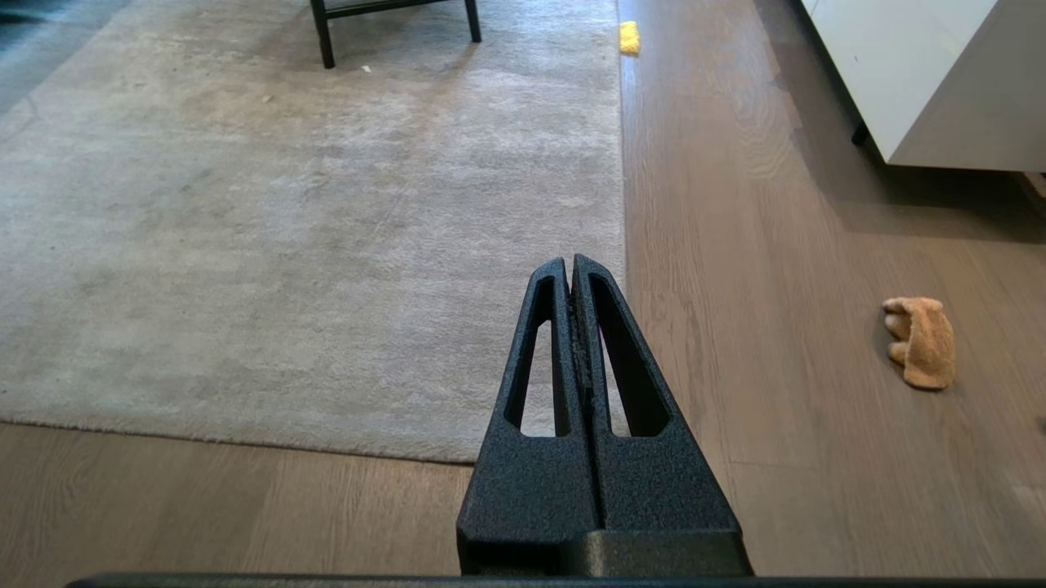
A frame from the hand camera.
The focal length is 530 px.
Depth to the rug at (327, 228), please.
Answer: Approx. 101.0 centimeters
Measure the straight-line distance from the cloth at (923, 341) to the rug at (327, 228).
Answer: Approx. 101.8 centimeters
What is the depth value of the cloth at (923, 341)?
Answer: Approx. 78.5 centimeters
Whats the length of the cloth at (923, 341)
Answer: Approx. 14.1 centimeters
